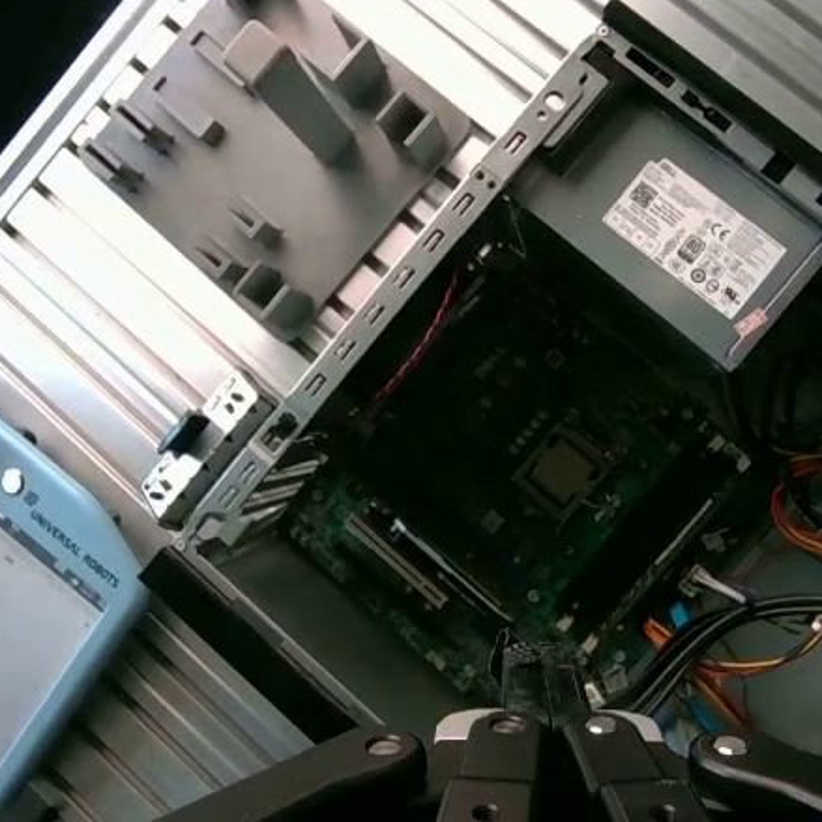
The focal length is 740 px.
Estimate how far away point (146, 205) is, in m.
0.542
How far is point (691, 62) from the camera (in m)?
0.342
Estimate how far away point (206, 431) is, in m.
0.402
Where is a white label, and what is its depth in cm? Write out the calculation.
Location: (665, 214)
Edges: (630, 188), (759, 284)
Span in pixels = sqrt((759 - 630)^2 + (284 - 188)^2) = 161 px
Actual span: about 7.6 cm
Depth = focal length * actual span / span in pixels = 740 * 7.6 / 161 = 34.9 cm
